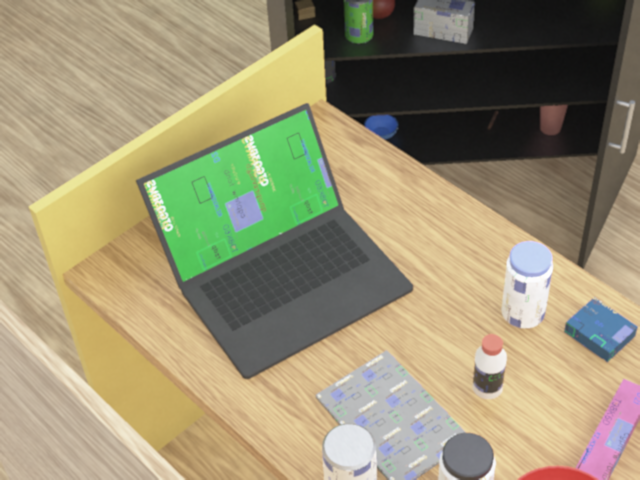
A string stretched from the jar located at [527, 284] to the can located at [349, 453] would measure 39 centimetres.
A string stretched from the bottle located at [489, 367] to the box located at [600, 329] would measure 22 centimetres.
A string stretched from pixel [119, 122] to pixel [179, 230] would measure 138 centimetres.
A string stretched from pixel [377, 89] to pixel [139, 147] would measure 113 centimetres.
